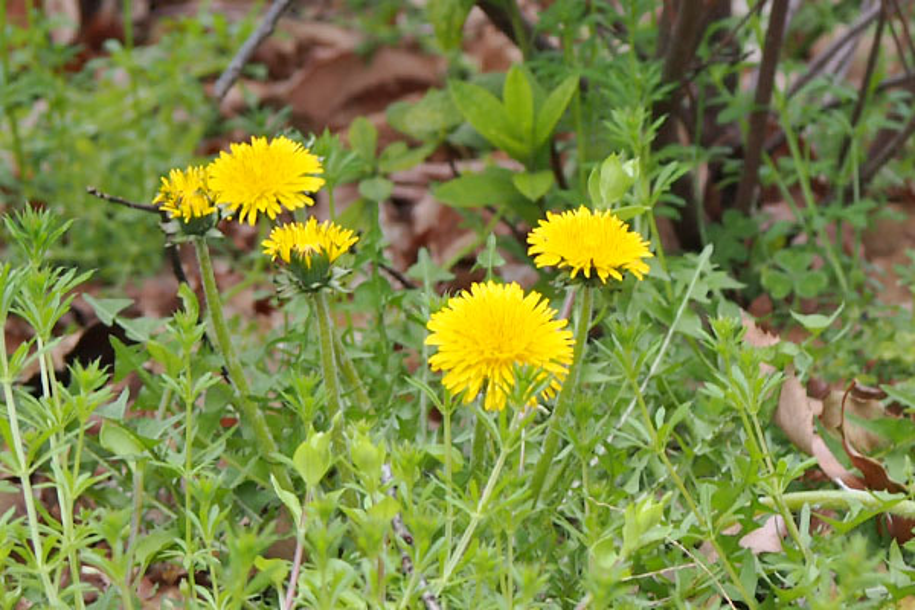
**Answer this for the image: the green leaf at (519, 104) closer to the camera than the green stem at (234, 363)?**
no

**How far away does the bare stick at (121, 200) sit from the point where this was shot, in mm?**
It's about 539 mm away.

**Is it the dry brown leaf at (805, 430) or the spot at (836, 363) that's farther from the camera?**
The spot at (836, 363) is more distant.

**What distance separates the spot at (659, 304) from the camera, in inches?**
Its depth is about 21.9 in.

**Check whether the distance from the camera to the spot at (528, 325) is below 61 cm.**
yes

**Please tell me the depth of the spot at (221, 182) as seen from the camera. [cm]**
47.2 cm or so.

